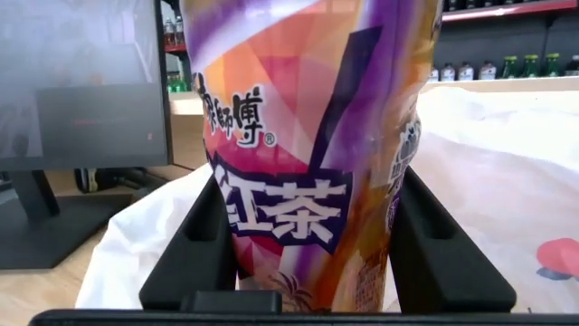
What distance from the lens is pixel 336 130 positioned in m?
0.063

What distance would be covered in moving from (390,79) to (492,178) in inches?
5.84

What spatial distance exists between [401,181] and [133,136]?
373mm

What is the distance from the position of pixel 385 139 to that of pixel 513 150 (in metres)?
0.131

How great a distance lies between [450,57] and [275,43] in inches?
71.56

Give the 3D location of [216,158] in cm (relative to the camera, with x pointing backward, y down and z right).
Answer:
(-7.4, -0.1, -1.7)

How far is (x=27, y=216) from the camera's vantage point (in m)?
0.460

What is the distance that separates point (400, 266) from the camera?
0.090 metres

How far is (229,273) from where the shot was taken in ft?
0.266

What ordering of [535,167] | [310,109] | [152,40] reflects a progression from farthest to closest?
[152,40] → [535,167] → [310,109]

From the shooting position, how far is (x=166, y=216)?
18.2 centimetres

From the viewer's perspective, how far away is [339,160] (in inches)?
2.59

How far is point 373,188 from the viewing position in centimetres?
7.3

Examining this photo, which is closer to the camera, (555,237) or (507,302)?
(507,302)

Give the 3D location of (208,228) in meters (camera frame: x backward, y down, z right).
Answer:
(-0.089, 0.020, -0.024)

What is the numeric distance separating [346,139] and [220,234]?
44mm

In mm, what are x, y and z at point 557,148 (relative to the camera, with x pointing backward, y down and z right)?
(-151, -7, 138)

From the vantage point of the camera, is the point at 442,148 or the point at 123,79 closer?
the point at 442,148

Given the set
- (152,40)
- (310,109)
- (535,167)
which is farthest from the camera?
(152,40)

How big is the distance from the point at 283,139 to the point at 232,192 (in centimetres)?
2.1

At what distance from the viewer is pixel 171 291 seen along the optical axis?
0.067 meters

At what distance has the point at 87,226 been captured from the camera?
431 mm

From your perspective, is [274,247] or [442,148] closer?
[274,247]
